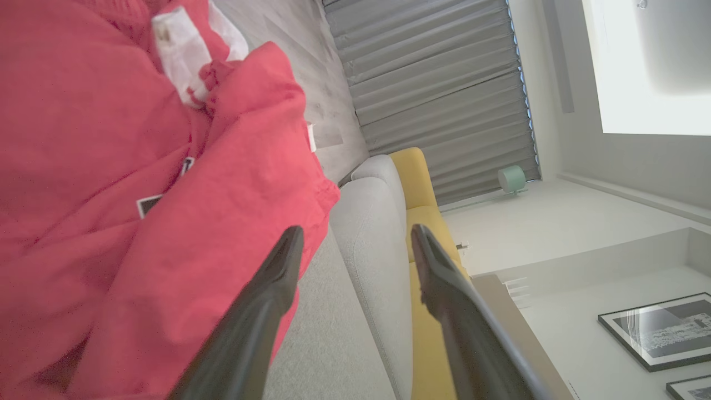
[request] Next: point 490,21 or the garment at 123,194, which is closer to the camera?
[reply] garment at 123,194
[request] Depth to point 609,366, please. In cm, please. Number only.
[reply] 128.9
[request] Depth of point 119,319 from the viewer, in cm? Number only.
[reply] 9.6
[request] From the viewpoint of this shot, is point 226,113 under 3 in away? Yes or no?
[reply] no
